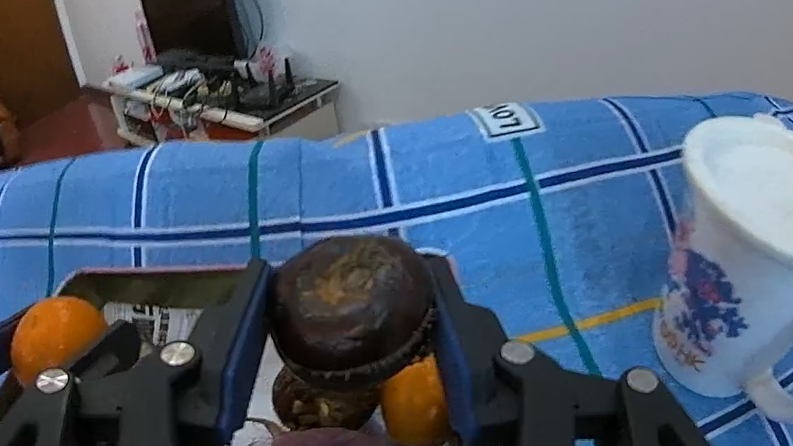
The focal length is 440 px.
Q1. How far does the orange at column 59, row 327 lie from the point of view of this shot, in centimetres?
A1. 12.5 centimetres.

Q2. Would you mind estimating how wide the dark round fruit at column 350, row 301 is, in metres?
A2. 0.039 metres.

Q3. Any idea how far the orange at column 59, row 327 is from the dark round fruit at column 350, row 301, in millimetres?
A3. 112 millimetres.

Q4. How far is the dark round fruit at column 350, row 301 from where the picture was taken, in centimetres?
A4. 9.5 centimetres.

